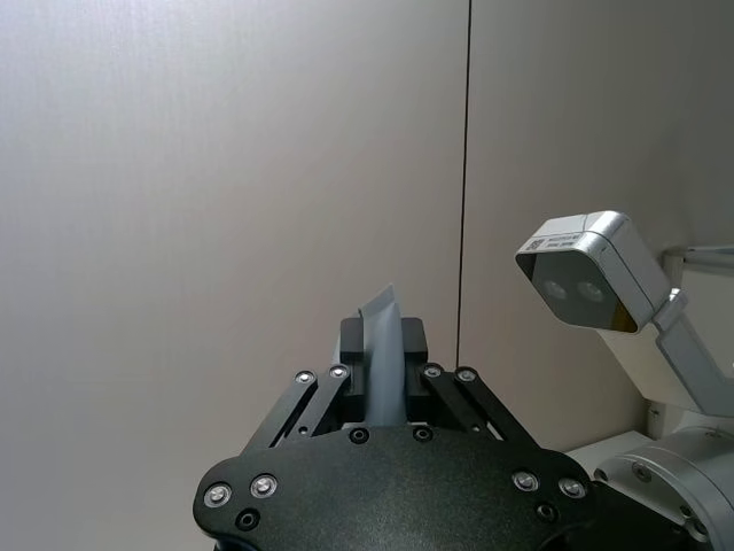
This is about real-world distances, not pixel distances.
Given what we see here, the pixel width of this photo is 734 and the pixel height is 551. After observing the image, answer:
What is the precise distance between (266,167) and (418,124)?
7.96 inches

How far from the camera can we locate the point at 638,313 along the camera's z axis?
0.186m

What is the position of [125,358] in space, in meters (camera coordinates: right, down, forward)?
(-0.247, 0.084, 0.460)

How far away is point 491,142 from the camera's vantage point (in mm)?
620

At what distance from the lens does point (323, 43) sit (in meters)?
0.500

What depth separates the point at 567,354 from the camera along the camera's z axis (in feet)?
2.524

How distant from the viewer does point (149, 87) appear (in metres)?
0.436

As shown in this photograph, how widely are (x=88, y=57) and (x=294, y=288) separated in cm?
30.1

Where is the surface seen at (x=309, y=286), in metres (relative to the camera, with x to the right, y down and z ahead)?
(-0.068, 0.012, 0.542)

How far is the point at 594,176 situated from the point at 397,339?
0.678m

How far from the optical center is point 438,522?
9.0 cm

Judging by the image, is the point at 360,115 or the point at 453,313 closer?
the point at 360,115

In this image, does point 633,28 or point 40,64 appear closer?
point 40,64

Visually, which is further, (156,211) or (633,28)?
(633,28)

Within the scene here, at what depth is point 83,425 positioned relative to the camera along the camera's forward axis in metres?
0.451

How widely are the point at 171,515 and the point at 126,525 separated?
0.046 metres

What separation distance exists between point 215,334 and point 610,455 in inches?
28.81

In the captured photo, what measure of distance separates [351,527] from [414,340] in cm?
8.2

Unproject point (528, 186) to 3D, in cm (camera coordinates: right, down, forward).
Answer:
(23.8, -13.2, 66.1)

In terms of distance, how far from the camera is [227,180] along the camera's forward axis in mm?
482

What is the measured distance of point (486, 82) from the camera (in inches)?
23.58

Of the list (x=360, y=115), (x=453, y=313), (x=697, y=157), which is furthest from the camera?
(x=697, y=157)

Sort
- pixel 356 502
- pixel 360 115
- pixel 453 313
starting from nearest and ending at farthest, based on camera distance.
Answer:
pixel 356 502, pixel 360 115, pixel 453 313
